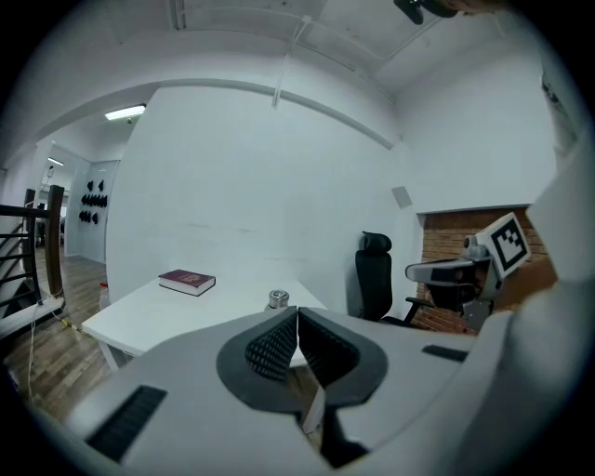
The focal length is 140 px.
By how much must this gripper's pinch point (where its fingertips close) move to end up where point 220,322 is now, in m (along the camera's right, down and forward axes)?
(-0.246, 0.209, 0.260)

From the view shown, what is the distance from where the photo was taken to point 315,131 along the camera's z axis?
95.4 centimetres

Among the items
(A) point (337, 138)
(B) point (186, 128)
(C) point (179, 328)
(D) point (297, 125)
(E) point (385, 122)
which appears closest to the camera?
(C) point (179, 328)

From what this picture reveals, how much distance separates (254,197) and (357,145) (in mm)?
1051

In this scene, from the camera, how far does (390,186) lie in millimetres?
1234

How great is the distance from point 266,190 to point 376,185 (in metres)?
0.998

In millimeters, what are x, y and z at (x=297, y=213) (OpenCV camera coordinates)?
(7, -167, 919)

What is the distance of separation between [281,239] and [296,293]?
1.143 ft

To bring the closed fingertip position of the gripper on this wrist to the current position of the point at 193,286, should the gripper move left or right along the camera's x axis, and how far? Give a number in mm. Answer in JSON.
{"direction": "left", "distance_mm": 429}

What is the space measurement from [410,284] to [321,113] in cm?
186.7

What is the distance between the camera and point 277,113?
85.2cm

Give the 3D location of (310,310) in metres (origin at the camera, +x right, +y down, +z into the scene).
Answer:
(0.010, 0.054, 0.097)

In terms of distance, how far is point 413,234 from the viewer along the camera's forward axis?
3.875ft

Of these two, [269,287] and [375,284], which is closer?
[269,287]

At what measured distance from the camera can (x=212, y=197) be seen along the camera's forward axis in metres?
0.746

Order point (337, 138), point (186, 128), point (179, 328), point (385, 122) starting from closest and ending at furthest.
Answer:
point (179, 328)
point (186, 128)
point (337, 138)
point (385, 122)

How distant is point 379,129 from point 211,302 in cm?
197.1

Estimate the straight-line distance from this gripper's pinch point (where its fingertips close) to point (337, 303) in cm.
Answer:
109.1

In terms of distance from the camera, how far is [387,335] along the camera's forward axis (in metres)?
0.059

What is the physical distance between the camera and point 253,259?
834mm

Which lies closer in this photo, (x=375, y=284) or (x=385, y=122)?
(x=375, y=284)

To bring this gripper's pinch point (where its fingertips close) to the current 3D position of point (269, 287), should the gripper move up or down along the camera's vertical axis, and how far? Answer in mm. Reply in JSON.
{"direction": "down", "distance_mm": 215}

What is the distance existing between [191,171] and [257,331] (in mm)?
997

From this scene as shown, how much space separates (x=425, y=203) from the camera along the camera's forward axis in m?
1.065

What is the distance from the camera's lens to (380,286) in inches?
39.79

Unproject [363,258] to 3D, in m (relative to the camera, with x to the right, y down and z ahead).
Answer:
(0.469, 0.146, 0.938)

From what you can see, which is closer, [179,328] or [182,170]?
[179,328]
